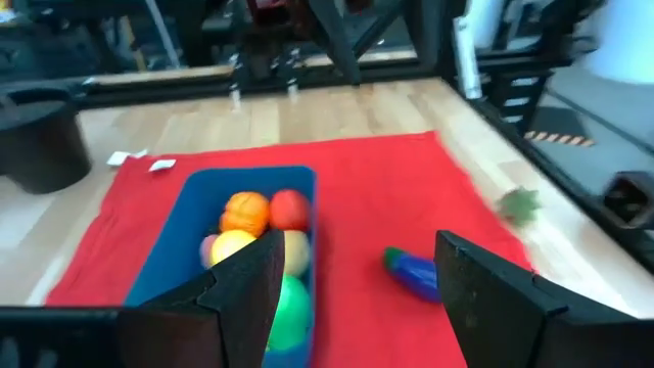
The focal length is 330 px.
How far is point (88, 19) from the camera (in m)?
0.86
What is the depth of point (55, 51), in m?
2.93
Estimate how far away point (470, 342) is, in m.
0.08
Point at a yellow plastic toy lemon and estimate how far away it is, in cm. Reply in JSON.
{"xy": [230, 241], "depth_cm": 27.8}
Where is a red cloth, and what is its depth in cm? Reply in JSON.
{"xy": [395, 192], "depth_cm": 39.2}
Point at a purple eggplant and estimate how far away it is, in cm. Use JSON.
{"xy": [412, 269], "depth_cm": 27.6}
